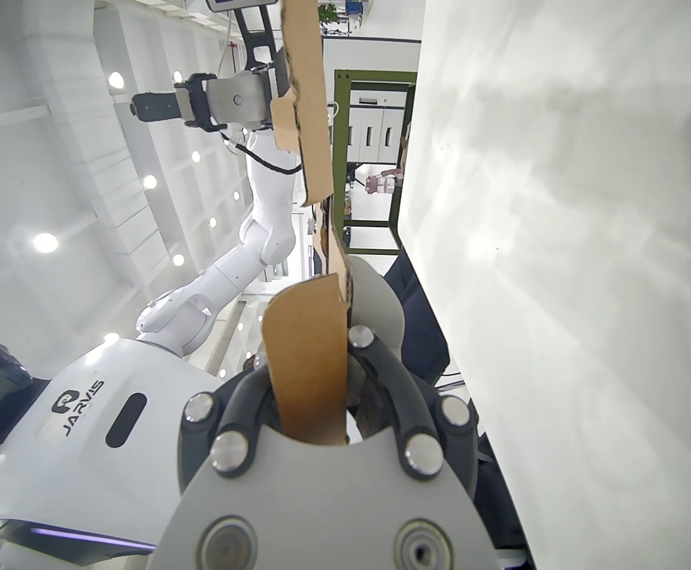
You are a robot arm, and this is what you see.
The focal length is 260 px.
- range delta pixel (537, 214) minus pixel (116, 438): -9cm
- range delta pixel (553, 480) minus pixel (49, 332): -298cm
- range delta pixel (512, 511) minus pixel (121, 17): -282cm
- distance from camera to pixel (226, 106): 24cm
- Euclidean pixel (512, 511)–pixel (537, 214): 69cm
